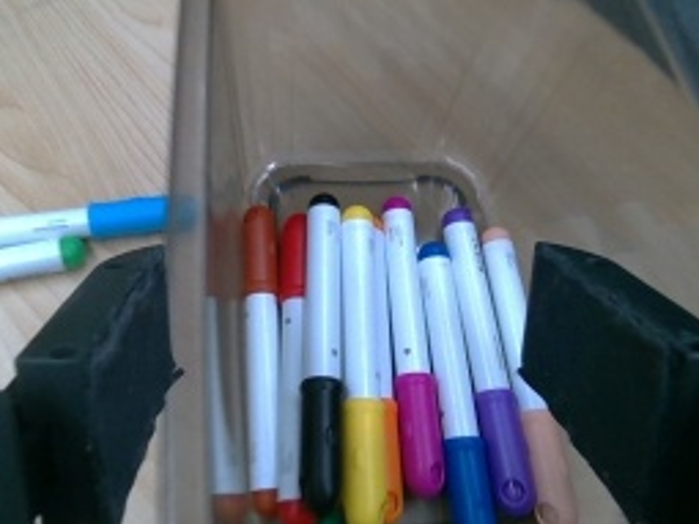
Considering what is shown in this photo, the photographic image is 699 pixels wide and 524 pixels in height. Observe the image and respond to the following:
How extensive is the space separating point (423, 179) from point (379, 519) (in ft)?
0.57

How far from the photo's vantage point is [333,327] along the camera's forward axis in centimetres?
23.7

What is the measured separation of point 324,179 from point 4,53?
198 mm

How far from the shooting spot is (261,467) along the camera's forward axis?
0.749 ft

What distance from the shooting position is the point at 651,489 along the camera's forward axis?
7.7 cm

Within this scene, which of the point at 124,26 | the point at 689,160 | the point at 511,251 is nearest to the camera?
the point at 689,160

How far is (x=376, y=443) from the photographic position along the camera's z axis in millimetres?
222

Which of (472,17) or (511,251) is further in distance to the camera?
(511,251)

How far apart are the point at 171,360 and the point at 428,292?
0.611ft

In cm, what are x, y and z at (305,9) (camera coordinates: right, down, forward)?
(-1.8, -10.3, 23.8)

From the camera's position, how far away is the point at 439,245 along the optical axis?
0.28 metres

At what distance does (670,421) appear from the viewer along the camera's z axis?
0.07m

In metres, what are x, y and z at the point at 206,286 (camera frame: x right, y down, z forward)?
(-0.034, 0.006, 0.140)

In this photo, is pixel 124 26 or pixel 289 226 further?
pixel 124 26

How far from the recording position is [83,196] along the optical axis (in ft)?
0.94

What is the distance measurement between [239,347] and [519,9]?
18.4 cm

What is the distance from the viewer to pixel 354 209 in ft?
0.89
